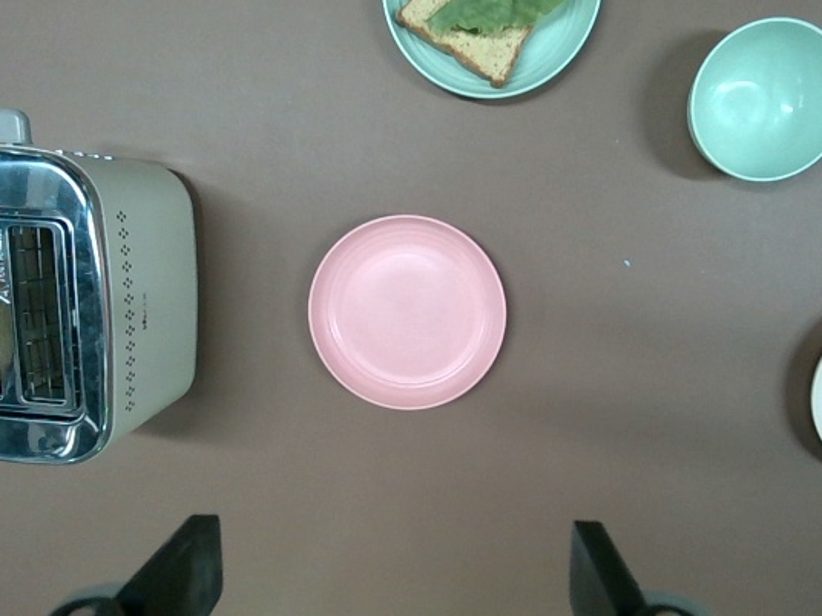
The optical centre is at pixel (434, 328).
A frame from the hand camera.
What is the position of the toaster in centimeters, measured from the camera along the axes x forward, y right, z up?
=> (43.9, -25.8, 7.1)
